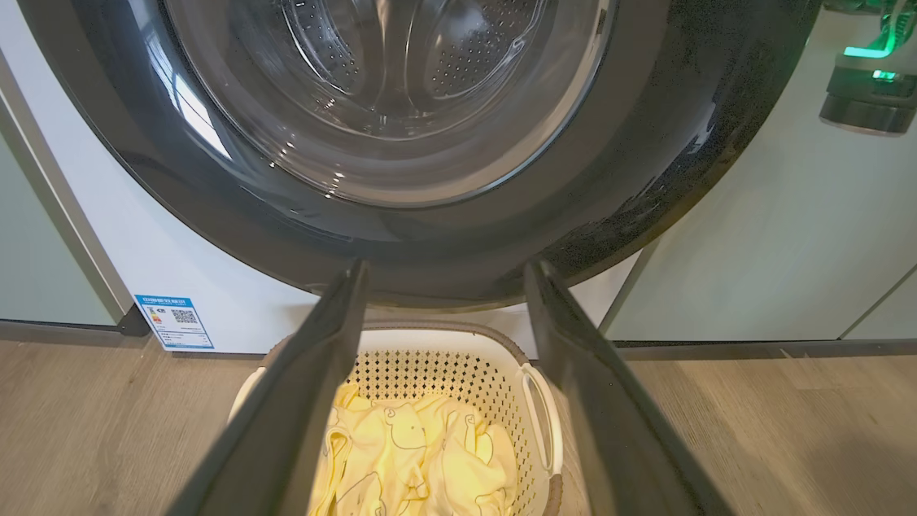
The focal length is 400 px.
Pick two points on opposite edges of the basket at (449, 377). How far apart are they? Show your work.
Physical size ≈ 24.0 cm
Endpoints: (382, 324), (561, 466)
Size in the image = √((561 - 382)² + (466 - 324)²) = 228 px
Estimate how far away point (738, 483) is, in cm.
50.5
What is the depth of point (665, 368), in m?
0.640
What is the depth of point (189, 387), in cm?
54.7
